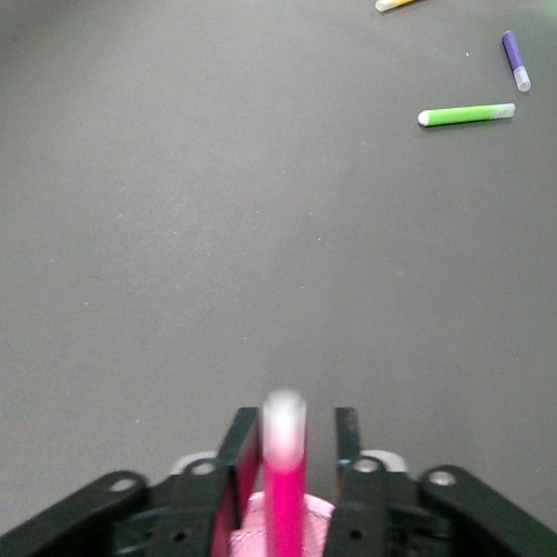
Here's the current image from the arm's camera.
The distance from the fingertips to the pink marker seen at (286, 487) is 0.016 metres.
